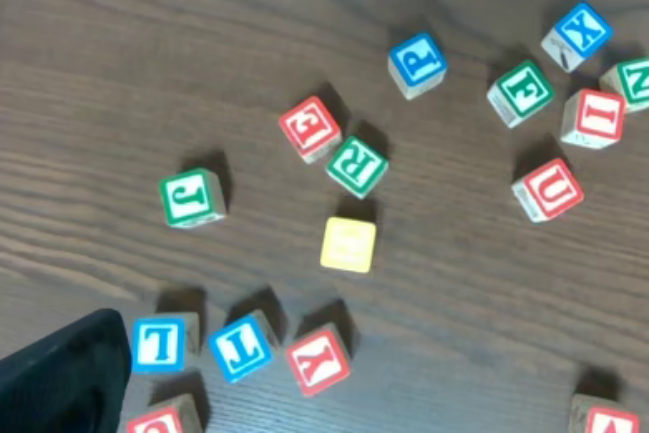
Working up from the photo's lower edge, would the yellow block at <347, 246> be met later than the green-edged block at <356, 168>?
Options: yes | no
no
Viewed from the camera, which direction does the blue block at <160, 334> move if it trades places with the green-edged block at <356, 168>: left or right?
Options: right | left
right
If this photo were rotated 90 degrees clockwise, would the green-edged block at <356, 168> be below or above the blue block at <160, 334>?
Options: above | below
below
